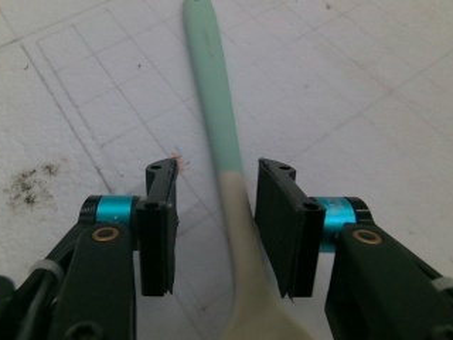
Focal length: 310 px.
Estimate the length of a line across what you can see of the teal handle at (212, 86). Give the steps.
True size ≈ 1.3 cm
Edge pixels: (198, 89), (228, 83)
Size in pixels = sqrt((228 - 198)^2 + (89 - 83)^2) = 31 px
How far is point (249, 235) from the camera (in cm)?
10.5
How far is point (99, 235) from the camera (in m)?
0.067
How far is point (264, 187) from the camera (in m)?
0.091
